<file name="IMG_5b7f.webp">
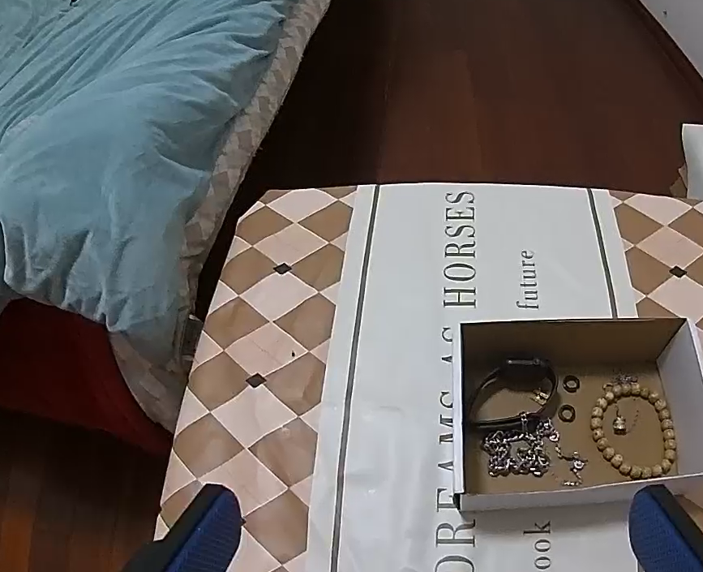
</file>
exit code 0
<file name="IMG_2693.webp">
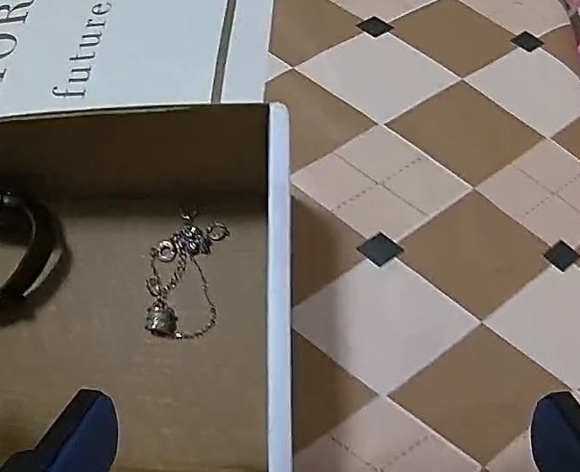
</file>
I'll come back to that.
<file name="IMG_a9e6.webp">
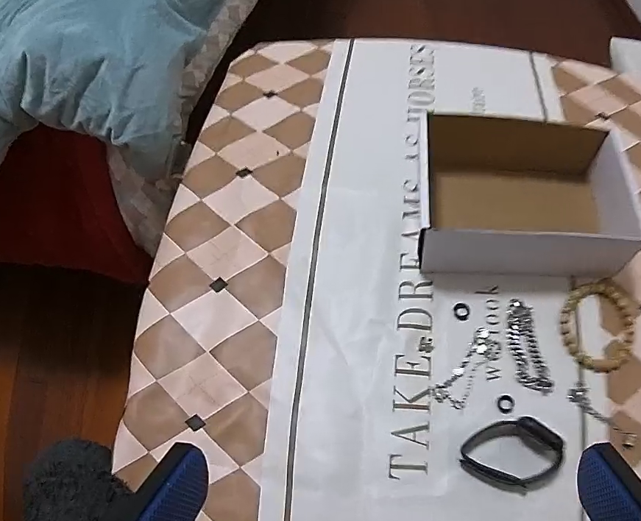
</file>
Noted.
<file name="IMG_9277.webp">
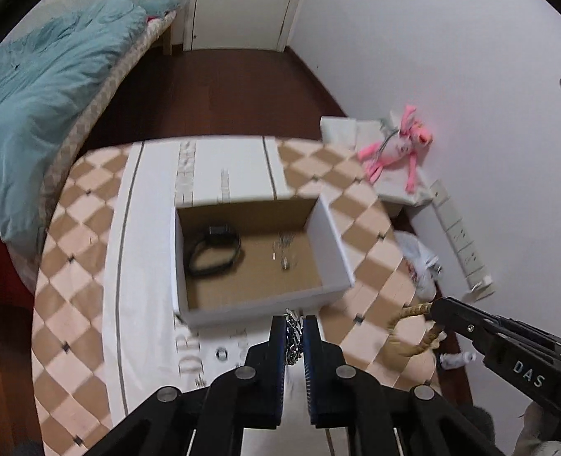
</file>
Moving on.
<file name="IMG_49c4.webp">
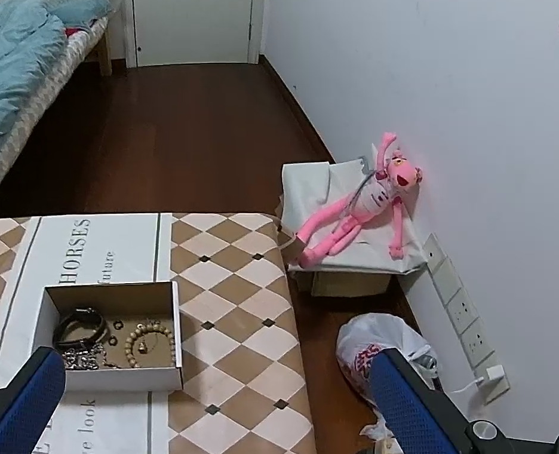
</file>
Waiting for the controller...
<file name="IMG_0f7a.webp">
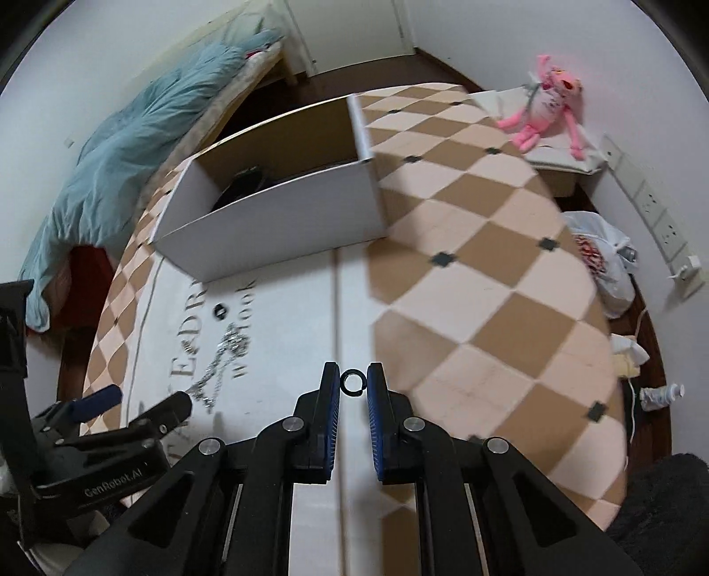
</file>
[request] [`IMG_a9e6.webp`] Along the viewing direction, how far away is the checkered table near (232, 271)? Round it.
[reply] 39 cm
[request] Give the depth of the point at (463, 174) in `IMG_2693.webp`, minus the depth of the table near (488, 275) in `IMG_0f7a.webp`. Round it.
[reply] 7 cm
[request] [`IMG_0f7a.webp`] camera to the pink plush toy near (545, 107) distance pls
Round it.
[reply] 46 cm
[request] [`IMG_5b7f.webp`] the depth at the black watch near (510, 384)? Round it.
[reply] 37 cm
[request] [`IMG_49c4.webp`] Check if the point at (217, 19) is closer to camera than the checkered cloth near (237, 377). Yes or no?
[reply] no
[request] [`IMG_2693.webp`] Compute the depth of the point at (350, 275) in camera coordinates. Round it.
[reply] 22 cm
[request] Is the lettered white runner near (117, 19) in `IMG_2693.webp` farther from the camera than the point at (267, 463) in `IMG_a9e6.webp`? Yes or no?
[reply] no
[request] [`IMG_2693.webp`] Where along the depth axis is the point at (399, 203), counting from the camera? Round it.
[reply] 23 cm
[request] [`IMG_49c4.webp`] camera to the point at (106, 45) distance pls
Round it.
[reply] 201 cm
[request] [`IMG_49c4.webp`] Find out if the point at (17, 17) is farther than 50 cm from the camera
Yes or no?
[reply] yes
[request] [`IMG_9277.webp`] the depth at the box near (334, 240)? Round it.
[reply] 28 cm
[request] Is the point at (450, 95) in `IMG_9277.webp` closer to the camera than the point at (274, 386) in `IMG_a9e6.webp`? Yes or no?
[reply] no
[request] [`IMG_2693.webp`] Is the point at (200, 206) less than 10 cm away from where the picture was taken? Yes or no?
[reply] no
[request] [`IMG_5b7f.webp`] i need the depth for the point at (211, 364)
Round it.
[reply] 44 cm
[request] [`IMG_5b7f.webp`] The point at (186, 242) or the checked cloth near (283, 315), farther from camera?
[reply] the point at (186, 242)
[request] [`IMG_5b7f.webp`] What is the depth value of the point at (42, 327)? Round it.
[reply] 51 cm
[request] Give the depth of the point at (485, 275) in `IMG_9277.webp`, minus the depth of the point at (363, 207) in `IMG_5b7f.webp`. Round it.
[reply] 8 cm
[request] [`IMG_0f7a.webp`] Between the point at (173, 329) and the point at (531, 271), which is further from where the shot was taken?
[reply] the point at (173, 329)
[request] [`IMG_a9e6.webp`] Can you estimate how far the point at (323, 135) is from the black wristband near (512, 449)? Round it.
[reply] 35 cm
